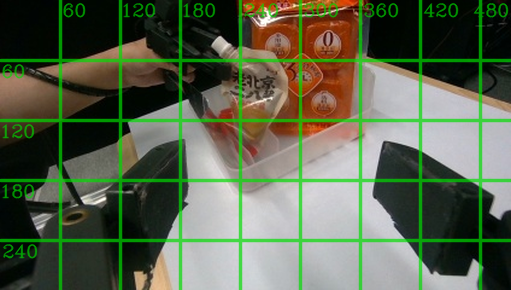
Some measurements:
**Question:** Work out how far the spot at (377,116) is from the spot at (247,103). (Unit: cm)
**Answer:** Roughly 22.7 centimeters.

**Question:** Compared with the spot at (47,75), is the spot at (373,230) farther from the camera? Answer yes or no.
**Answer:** No.

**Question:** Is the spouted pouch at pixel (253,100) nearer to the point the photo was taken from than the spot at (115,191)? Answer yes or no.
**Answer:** No.

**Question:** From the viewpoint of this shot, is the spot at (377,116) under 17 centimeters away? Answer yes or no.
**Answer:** No.

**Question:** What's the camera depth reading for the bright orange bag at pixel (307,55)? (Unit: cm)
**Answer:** The depth is 36.2 centimeters.

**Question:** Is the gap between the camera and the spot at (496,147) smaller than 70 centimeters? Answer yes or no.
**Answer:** Yes.

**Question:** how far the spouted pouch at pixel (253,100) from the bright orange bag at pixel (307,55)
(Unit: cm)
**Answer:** That's roughly 11.0 centimeters.

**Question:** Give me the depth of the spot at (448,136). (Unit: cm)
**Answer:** 35.6 centimeters.

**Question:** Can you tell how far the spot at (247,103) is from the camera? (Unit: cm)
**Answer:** Approximately 32.3 centimeters.

